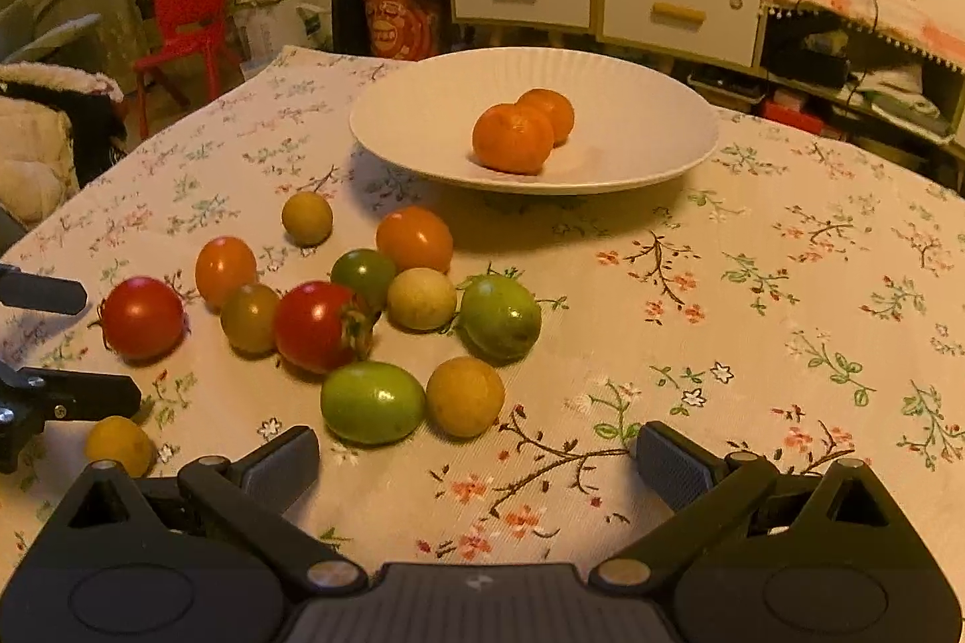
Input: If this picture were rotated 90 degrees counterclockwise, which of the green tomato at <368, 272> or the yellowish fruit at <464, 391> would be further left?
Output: the green tomato
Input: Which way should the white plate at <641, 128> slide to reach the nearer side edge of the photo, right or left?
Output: right
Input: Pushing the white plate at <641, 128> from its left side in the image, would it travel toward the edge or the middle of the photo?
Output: the edge
